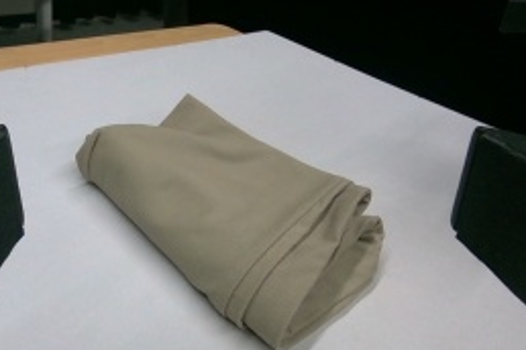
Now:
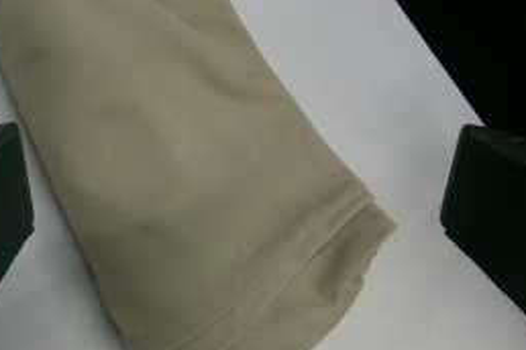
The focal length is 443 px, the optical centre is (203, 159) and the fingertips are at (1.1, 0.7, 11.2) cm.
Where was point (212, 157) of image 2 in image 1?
[231, 191]
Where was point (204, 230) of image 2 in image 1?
[235, 224]
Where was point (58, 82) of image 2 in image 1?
[133, 181]
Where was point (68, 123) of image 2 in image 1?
[144, 198]
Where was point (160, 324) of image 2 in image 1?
[223, 275]
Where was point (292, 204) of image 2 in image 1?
[291, 200]
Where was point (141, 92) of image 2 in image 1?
[178, 171]
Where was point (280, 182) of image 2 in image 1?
[281, 192]
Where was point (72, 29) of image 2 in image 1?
[133, 153]
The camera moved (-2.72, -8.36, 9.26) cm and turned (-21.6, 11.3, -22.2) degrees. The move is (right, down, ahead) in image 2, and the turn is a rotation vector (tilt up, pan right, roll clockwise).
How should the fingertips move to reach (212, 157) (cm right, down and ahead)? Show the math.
Match in image 1: (231, 191)
Lens distortion: small
Corrected for the turn = (231, 191) rotated by (21.6, -11.3, 22.2) degrees = (162, 14)
Disparity in y = 14 - 157 = -143 px
Pixels from centre = 14 - 159 = -145 px
Depth = (focal length * move down - pixels from centre * move ahead) / disparity = (443 * (-8.36) - (-145) * 9.26) / (-143) = (-3703.48 - (-1342.7)) / (-143) = -2360.78 / (-143) = 16.5 cm
Right of the camera = (x - centre x) * depth / focal length = (212 - 203) * 16.5 / 443 = 0.3 cm
Down from the camera = (y - centre y) * depth / focal length = (157 - 159) * 16.5 / 443 = -0.1 cm
Offset = (right, down, depth) - fingertips = (0.3, -0.1, 16.5) - (1.1, 0.7, 11.2) = (-0.8, -0.8, 5.3) cm
Between the fingers? no
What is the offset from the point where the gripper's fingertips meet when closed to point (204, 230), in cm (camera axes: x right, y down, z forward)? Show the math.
Match in image 1: (235, 224)
Lens distortion: small
Corrected for the turn = (235, 224) rotated by (21.6, -11.3, 22.2) degrees = (154, 48)
Disparity in y = 48 - 230 = -182 px
Pixels from centre = 48 - 159 = -111 px
Depth = (focal length * move down - pixels from centre * move ahead) / disparity = (443 * (-8.36) - (-111) * 9.26) / (-182) = (-3703.48 - (-1027.86)) / (-182) = -2675.62 / (-182) = 14.7 cm
Right of the camera = (x - centre x) * depth / focal length = (204 - 203) * 14.7 / 443 = 0.0 cm
Down from the camera = (y - centre y) * depth / focal length = (230 - 159) * 14.7 / 443 = 2.4 cm
Offset = (right, down, depth) - fingertips = (0.0, 2.4, 14.7) - (1.1, 0.7, 11.2) = (-1.1, 1.7, 3.5) cm
Between the fingers? no
